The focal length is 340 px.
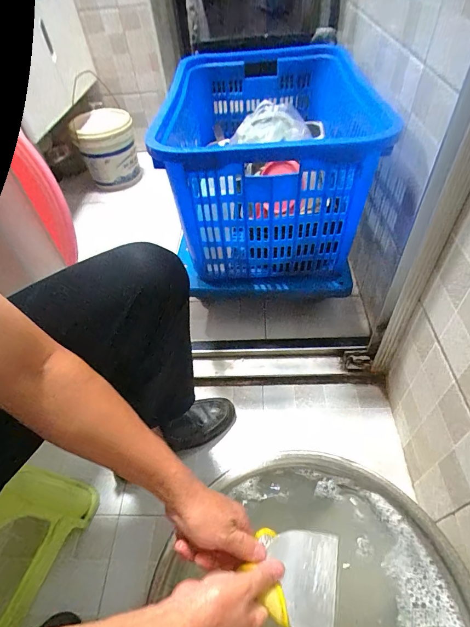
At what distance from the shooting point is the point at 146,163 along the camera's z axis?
5.595 ft

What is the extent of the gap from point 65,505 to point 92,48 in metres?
1.67

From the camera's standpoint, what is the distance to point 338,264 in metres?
0.82

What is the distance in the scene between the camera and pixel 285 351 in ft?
2.89

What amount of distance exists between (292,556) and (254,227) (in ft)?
1.88

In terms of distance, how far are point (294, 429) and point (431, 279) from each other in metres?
0.44

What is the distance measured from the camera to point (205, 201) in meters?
0.68

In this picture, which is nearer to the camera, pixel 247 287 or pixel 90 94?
pixel 247 287

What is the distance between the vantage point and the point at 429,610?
483 mm

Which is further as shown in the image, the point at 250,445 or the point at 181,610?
the point at 250,445

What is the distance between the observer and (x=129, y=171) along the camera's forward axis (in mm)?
1452

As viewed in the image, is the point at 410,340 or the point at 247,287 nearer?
the point at 410,340

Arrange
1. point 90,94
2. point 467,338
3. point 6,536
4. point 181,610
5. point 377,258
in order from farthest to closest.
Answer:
point 90,94
point 377,258
point 6,536
point 467,338
point 181,610

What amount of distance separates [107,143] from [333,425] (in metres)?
1.31

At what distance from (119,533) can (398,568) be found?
0.51 meters

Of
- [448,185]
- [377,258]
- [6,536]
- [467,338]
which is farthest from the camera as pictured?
[377,258]

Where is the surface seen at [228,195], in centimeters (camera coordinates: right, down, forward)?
(-1.3, -23.1, 67.6)

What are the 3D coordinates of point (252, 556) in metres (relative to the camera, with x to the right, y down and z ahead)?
(0.021, 0.302, 0.428)

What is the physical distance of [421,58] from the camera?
574 mm

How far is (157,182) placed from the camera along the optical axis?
5.521ft

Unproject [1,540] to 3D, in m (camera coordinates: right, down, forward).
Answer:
(-0.443, 0.431, 0.652)

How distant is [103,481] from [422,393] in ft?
2.22

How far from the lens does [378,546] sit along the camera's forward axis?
1.754 ft
